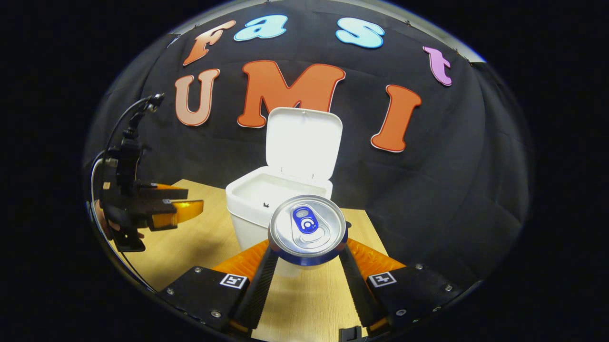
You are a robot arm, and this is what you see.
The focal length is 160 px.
[request] Camera-to-bin at (266, 199) range?
Options: 42.4 centimeters | 86.1 centimeters
[reply] 42.4 centimeters
[request] Tell me if the spot at pixel (432, 165) is nearer to the camera than 90 centimeters.
Options: Yes | No
[reply] Yes
[request] Between the blue pop can at (307, 229) and the bin at (266, 199), what's the distance?
Options: 33.7 centimeters | 6.0 centimeters | 18.9 centimeters | 10.7 centimeters
[reply] 33.7 centimeters
[request] What is the distance between the camera and the spot at pixel (252, 137)?
Options: 53.3 centimeters | 85.7 centimeters | 33.1 centimeters
[reply] 53.3 centimeters
[request] Estimate how far from the lens the blue pop can at (307, 229) is.
Options: 2.6 centimeters | 5.3 centimeters | 10.9 centimeters
[reply] 10.9 centimeters
[request] is the spot at pixel (385, 173) nearer to camera compared to the spot at pixel (288, 187)
Options: Yes | No
[reply] No
